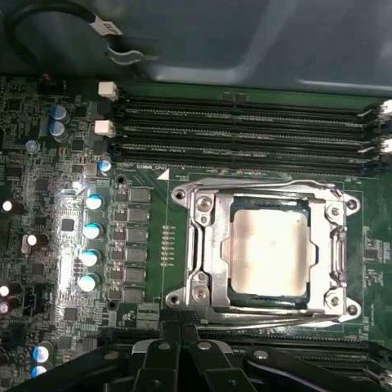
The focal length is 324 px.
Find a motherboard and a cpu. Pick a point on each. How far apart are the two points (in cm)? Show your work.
Motherboard: pixel (61, 147), depth ≈ 17.9 cm
Cpu: pixel (270, 249), depth ≈ 16.7 cm
Gap across the image ≈ 12.5 cm
Depth gap = 17.9 - 16.7 = 1.2 cm
Straight-line distance = √(gap across the image² + depth gap²) = √(12.5² + 1.2²) = 12.6 cm
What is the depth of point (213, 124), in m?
0.179
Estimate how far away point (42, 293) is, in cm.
17.1
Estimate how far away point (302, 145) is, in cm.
17.9
